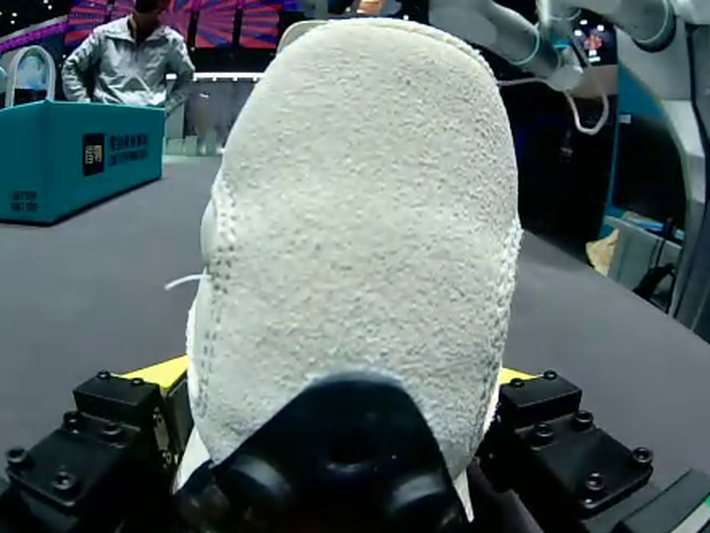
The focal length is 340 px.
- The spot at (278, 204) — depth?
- 5.3 centimetres
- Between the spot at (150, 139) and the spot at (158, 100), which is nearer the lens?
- the spot at (150, 139)
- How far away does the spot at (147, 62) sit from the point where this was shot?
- 100.6 centimetres
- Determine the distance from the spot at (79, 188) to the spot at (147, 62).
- 110.7 centimetres
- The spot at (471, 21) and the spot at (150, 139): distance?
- 57.6 centimetres
